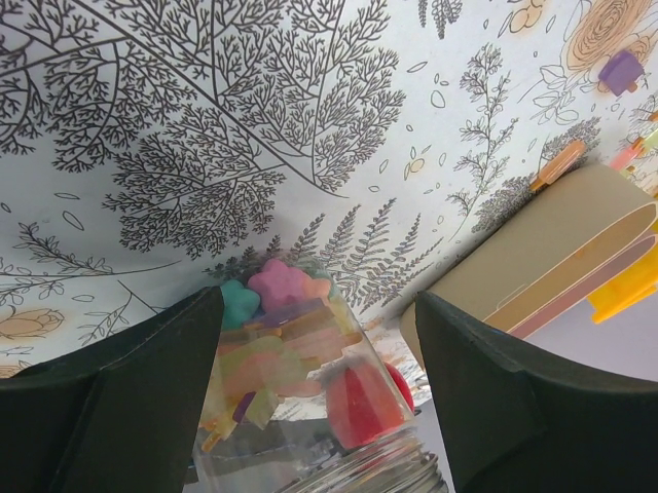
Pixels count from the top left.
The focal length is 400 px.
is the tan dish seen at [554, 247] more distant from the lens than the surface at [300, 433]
yep
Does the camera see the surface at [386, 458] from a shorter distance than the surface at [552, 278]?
yep
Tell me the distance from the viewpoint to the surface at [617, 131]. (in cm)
24.2
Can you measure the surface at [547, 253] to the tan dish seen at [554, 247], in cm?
0.5
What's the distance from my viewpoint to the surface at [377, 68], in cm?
12.5
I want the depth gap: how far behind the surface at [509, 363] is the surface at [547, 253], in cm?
16.0
